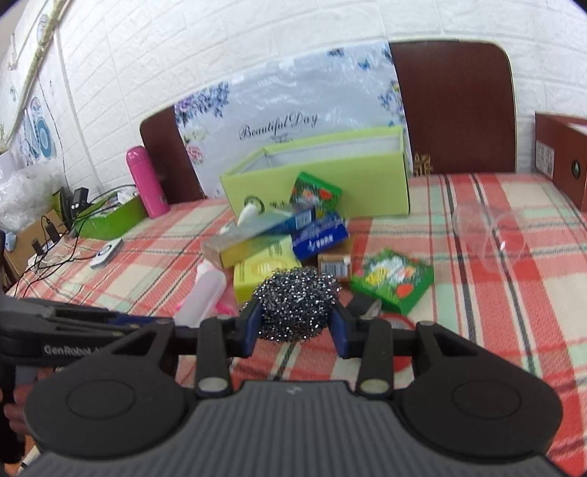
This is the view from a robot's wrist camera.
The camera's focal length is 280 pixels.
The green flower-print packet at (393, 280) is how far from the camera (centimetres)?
Approx. 23.8 cm.
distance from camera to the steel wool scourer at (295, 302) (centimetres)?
Approx. 13.0 cm.
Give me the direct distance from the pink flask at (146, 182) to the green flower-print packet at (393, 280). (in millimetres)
Approx. 634 mm.
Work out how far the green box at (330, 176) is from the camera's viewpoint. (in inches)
Approx. 13.7 in.
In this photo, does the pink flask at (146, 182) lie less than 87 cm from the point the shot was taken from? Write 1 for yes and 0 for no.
1
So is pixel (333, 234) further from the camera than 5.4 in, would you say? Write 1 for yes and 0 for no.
1
